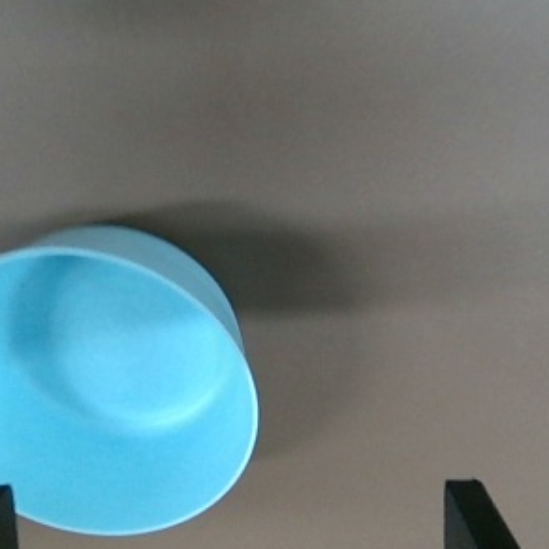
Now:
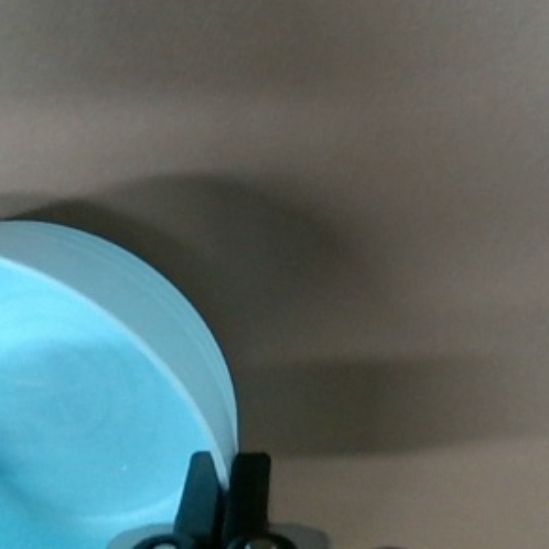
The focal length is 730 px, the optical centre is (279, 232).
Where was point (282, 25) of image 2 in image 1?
[285, 115]
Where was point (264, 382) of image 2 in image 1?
[261, 338]
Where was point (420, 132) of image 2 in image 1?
[368, 183]
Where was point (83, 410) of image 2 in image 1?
[137, 356]
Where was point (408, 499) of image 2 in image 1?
[354, 416]
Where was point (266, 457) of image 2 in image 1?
on the gripper
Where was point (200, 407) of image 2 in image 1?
[233, 350]
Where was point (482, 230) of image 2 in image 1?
[404, 244]
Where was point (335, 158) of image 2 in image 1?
[314, 197]
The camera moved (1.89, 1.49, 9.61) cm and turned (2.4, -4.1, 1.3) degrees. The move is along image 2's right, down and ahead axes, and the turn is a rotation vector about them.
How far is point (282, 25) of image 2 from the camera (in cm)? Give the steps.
Match in image 1: (285, 115)
Lens distortion: small
Corrected for the turn = (285, 115) rotated by (-2.4, 4.1, -1.3) degrees = (335, 145)
Parallax in y = 145 - 25 = 120 px
Pixels from centre = 145 - 232 = -87 px
Depth = (focal length * move down - pixels from centre * move ahead) / parallax = (730 * 1.49 - (-87) * 9.61) / 120 = (1087.7 - (-836.07)) / 120 = 1923.77 / 120 = 16.0 cm
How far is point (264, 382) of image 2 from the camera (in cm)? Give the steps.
Match in image 1: (261, 338)
Lens distortion: small
Corrected for the turn = (261, 338) rotated by (-2.4, 4.1, -1.3) degrees = (316, 369)
Parallax in x = 316 - 264 = 52 px
Pixels from centre = 316 - 279 = 37 px
Depth = (focal length * move right - pixels from centre * move ahead) / parallax = (730 * 1.89 - 37 * 9.61) / 52 = (1379.7 - 355.57) / 52 = 1024.13 / 52 = 19.7 cm
